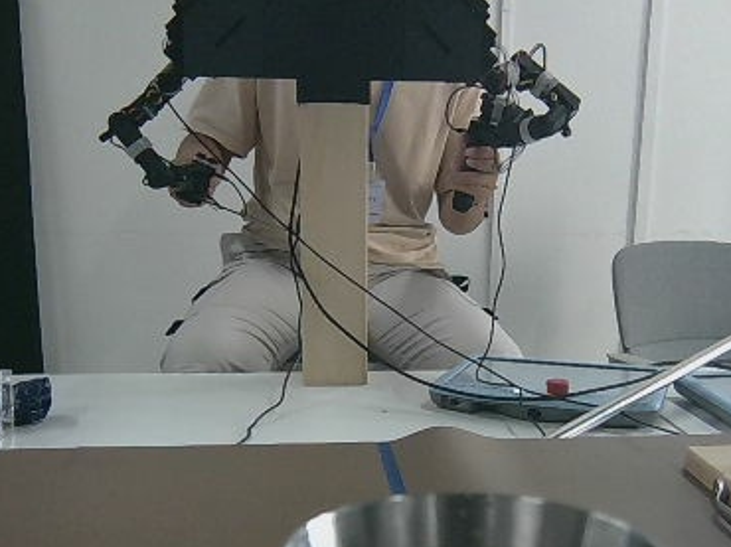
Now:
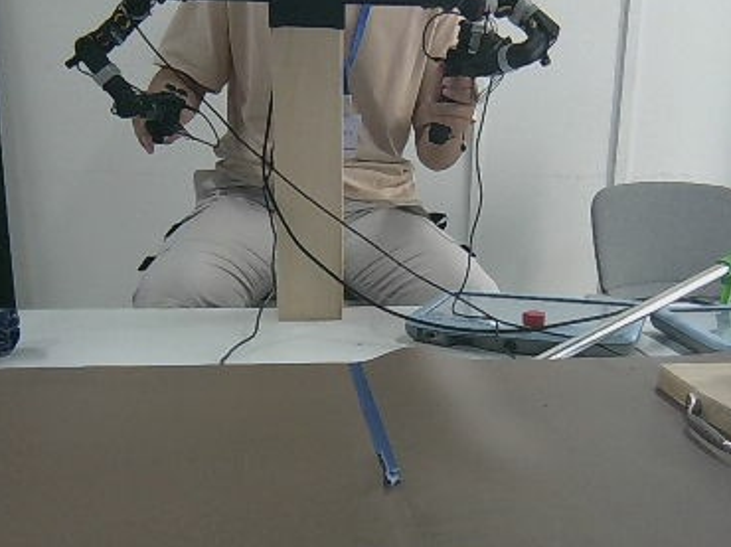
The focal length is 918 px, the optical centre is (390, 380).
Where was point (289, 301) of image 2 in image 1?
[314, 366]
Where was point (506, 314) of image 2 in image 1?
[529, 382]
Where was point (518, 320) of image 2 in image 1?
[542, 389]
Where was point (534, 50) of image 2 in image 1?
[555, 122]
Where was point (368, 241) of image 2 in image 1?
[391, 308]
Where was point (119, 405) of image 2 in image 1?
[154, 489]
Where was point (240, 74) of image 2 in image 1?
[266, 139]
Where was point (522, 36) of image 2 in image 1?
[544, 108]
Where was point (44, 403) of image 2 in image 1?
[81, 487]
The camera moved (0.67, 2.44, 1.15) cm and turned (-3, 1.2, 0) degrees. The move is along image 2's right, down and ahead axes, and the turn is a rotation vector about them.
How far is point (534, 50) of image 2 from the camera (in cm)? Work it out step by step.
Match in image 1: (555, 122)
Lens distortion: small
With the camera's turn undone = (555, 122) rotated by (3, -1.2, 0) degrees = (538, 70)
Shift in y = 70 − 50 = 20 px
Pixels from centre = 70 − 380 = -310 px
Depth = (focal length × move down − pixels from centre × move ahead) ÷ shift = (918 × 2.44 − (-310) × 1.15) ÷ 20 = (2239.92 − (-356.5)) ÷ 20 = 2596.42 ÷ 20 = 129.8 cm
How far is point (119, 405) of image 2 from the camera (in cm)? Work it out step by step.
Match in image 1: (154, 489)
Lens distortion: small
With the camera's turn undone = (154, 489) rotated by (3, -1.2, 0) degrees = (135, 441)
Shift in y = 441 − 405 = 36 px
Pixels from centre = 441 − 380 = 61 px
Depth = (focal length × move down − pixels from centre × move ahead) ÷ shift = (918 × 2.44 − 61 × 1.15) ÷ 36 = (2239.92 − 70.15) ÷ 36 = 2169.77 ÷ 36 = 60.3 cm
